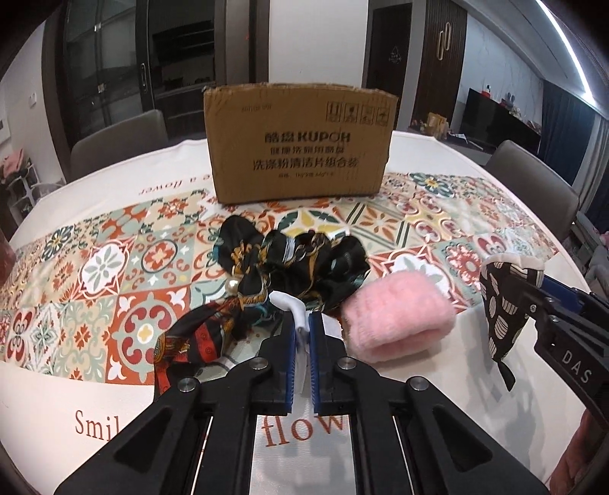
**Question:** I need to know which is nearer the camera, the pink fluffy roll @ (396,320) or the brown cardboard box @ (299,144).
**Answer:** pink fluffy roll

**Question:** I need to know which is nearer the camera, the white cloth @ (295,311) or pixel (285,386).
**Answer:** pixel (285,386)

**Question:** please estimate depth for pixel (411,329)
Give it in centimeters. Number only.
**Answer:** 13.3

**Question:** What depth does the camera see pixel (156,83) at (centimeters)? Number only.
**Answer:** 216.1

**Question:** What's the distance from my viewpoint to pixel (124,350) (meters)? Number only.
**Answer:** 0.154

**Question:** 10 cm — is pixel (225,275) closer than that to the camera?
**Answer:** No.

